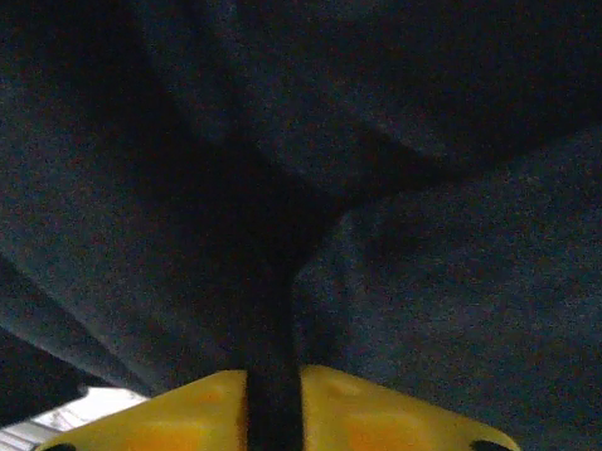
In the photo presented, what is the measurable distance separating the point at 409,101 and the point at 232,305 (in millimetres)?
52

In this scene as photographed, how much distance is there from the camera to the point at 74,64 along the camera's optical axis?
8.9 cm

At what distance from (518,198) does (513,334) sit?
33mm

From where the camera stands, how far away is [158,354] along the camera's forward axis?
0.11 metres

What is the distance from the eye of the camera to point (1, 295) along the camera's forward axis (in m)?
0.13

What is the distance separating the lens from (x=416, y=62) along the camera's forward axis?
88mm

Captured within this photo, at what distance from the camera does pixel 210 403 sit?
7.6cm

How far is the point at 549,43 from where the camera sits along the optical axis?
3.25 inches

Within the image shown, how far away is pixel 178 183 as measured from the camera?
98 mm

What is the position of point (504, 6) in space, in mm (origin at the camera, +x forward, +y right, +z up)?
(82, 34, 36)

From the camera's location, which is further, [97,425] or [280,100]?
[280,100]

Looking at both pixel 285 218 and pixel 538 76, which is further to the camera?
pixel 285 218

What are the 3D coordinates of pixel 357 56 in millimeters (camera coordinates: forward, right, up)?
(89, 10, 31)

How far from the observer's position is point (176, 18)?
3.70 inches

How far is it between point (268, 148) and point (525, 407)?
0.297 ft

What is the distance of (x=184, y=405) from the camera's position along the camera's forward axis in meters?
0.07

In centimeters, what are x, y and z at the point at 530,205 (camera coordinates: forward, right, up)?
(9.5, 4.3, 0.4)

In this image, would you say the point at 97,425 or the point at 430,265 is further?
the point at 430,265

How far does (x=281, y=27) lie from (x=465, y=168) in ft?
0.14

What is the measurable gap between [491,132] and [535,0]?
0.075ft

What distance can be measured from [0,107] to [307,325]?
0.08 m
